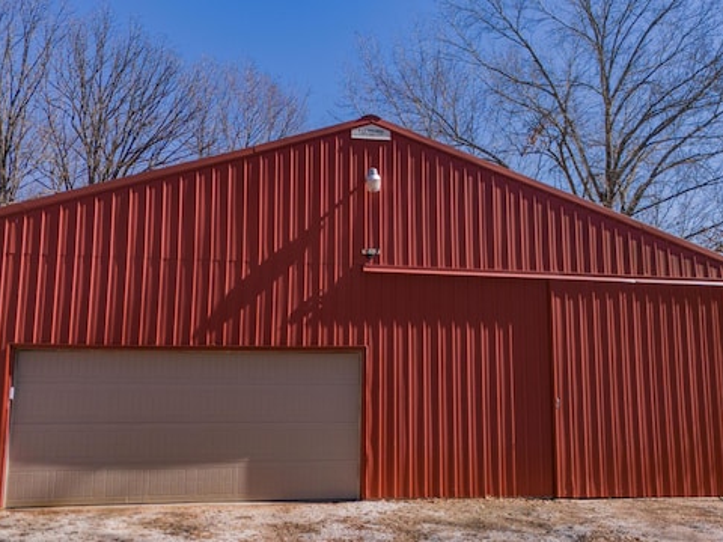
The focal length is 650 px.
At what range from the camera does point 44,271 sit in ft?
24.3

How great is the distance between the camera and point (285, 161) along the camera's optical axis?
27.5 ft

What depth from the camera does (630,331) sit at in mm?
9003

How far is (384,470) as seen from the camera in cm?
801

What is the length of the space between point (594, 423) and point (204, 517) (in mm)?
5063

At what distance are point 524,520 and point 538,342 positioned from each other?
2418mm

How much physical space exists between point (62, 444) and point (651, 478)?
7377mm

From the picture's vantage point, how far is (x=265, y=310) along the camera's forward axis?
26.2 feet

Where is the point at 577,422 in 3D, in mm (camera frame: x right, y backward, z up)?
(2802, -8625, -1966)

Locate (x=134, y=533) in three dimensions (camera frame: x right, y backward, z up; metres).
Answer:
(-2.18, -6.21, -2.53)

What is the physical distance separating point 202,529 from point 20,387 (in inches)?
109

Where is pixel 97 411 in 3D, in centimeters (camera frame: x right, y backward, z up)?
(-308, -750, -164)

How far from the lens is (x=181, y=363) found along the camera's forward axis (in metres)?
7.82

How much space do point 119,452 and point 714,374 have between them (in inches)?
309

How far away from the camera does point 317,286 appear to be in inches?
322

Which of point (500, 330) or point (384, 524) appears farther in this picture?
point (500, 330)

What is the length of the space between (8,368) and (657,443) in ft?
26.7

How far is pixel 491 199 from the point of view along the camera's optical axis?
29.2 feet

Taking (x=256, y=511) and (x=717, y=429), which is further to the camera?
(x=717, y=429)

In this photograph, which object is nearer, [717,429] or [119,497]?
[119,497]

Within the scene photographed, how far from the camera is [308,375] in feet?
26.7
